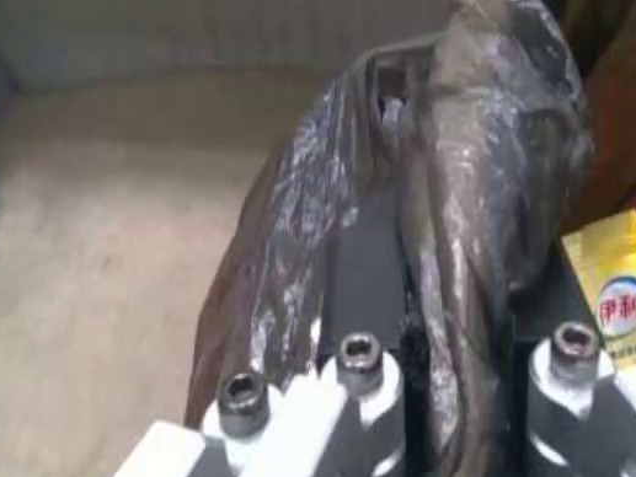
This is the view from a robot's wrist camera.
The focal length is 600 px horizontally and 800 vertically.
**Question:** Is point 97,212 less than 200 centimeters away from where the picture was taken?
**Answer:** Yes.

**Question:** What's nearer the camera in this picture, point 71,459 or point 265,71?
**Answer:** Point 71,459.

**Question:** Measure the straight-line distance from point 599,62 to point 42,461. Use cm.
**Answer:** 57.7 centimeters.

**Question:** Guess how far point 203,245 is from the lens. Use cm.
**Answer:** 70.4 centimeters.

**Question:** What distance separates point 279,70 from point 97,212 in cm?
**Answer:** 26.9 centimeters.

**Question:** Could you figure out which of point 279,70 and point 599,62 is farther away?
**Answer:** Point 279,70.

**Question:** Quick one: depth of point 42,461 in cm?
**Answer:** 60.0 centimeters.

